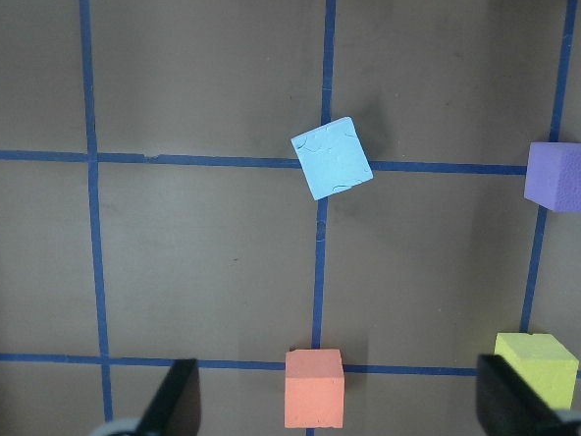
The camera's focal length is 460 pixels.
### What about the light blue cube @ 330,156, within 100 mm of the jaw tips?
No.

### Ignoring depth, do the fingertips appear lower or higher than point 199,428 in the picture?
Higher.

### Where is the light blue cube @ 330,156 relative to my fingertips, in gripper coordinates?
Right: 14 mm, then up: 70 mm, then forward: 268 mm.

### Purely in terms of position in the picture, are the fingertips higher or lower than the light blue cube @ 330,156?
Lower.

